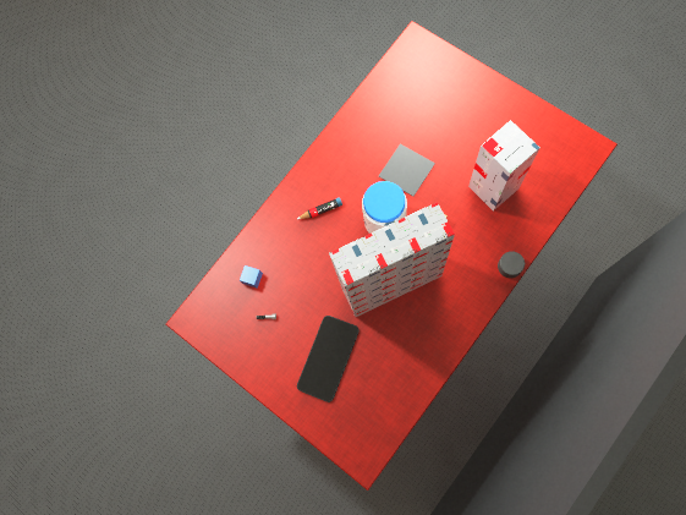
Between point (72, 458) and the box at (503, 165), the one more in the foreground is the box at (503, 165).
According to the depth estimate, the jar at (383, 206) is 4.0 feet from the camera.
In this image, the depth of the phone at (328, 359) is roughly 4.1 feet.
